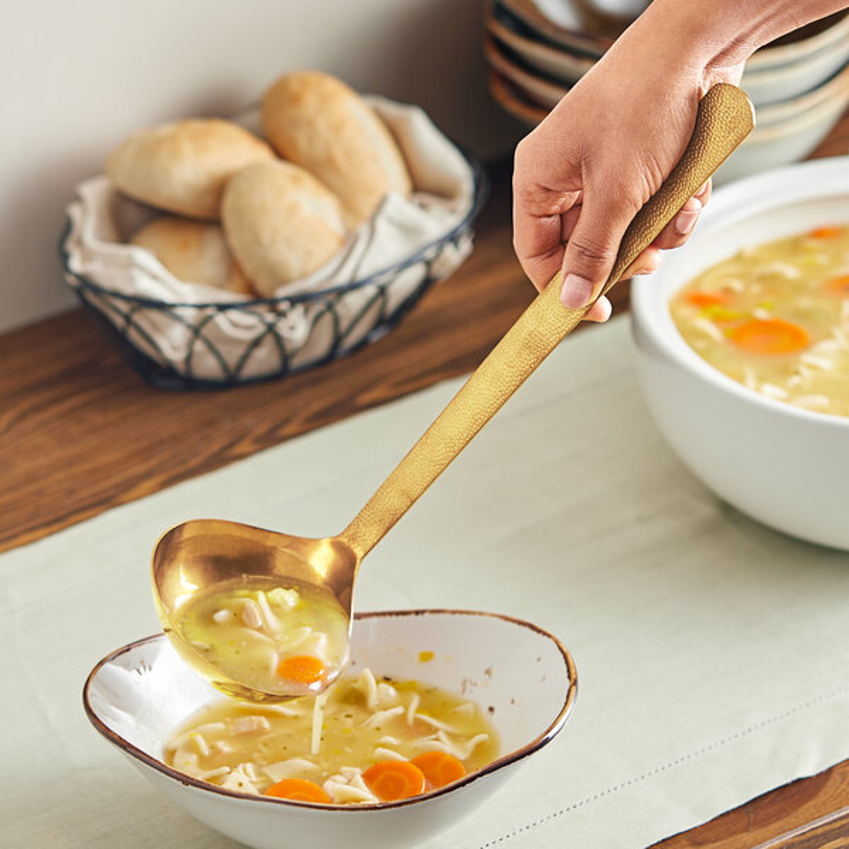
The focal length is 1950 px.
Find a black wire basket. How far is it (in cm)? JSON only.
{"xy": [269, 320], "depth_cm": 117.4}
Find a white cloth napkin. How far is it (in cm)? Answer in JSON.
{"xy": [283, 319], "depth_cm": 117.5}
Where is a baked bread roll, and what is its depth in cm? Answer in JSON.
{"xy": [184, 164], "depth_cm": 121.4}
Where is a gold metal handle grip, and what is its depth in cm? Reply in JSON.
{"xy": [548, 326], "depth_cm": 89.8}
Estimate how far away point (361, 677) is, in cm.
92.6
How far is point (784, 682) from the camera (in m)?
0.98
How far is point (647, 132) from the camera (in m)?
0.87
